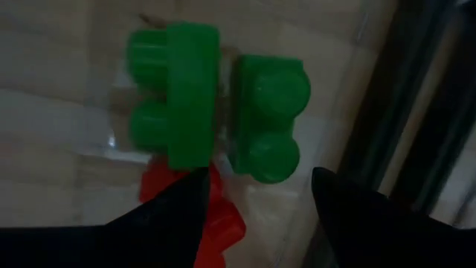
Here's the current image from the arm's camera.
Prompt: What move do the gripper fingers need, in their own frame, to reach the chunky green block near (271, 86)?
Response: Right by 0.3 cm, up by 3.9 cm, forward by 0.5 cm.

